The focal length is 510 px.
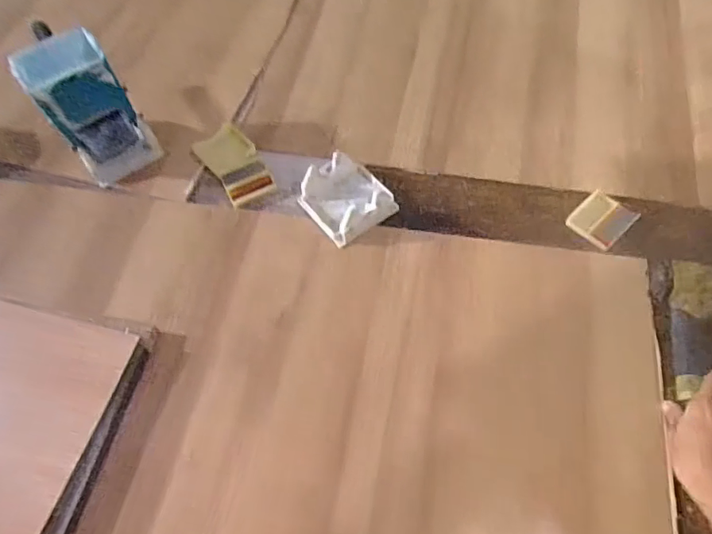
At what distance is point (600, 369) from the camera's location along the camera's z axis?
590 millimetres

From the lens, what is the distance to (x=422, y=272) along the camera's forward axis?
0.67m

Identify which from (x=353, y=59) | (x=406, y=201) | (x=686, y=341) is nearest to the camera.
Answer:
(x=686, y=341)

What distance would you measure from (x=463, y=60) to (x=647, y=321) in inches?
19.43

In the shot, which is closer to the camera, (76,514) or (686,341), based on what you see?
(76,514)

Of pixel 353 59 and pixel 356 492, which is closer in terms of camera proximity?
pixel 356 492

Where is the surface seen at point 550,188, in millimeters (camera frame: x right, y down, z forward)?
(273, -110, 710)

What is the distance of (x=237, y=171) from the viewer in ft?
2.46

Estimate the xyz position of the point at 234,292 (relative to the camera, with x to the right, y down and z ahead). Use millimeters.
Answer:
(-159, 34, 662)

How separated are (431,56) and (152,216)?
1.668 feet

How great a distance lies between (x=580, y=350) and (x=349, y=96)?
1.666 feet

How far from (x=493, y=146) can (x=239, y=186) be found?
380mm

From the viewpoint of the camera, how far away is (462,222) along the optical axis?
70.8cm

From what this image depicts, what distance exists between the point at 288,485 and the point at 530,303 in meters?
0.36

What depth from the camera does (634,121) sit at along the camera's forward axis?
0.76 metres

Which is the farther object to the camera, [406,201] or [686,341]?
[406,201]

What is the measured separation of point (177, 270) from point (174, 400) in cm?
17.5

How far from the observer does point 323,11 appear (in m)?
0.87

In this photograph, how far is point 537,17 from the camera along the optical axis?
864 millimetres

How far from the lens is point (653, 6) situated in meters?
0.85

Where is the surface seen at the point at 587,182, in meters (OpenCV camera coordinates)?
(0.326, -0.119, 0.713)

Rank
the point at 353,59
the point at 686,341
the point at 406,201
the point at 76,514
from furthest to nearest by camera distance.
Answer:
the point at 353,59, the point at 406,201, the point at 686,341, the point at 76,514

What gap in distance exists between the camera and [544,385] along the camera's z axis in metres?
0.58
